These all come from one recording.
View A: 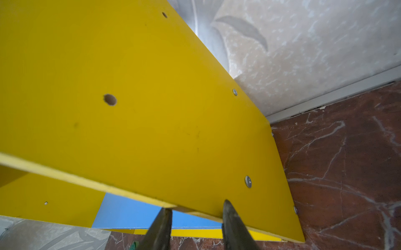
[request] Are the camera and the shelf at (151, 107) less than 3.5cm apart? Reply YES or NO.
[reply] NO
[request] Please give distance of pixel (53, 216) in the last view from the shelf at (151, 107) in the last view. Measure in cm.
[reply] 50.8cm
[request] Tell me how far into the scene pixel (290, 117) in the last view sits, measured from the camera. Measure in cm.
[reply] 28.2cm
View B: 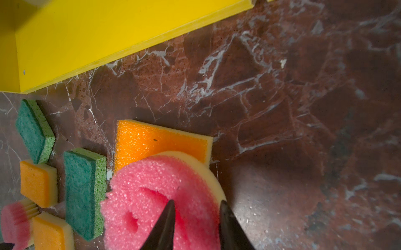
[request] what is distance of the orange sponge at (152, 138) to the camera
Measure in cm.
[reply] 14.7cm
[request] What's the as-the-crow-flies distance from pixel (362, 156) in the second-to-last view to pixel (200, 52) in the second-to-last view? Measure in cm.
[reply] 24.7cm
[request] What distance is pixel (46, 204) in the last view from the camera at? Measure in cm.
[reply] 27.3cm
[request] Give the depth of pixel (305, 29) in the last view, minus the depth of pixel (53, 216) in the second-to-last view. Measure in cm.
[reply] -26.5cm
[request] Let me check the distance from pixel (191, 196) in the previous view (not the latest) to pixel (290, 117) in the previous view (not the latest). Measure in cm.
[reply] 28.4cm
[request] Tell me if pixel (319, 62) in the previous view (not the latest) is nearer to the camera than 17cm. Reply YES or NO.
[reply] NO
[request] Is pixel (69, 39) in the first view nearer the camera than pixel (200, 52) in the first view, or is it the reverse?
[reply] pixel (69, 39) in the first view
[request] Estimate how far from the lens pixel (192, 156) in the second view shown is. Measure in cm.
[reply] 12.7cm
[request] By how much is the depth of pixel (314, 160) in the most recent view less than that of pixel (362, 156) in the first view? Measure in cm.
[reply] 7.9cm
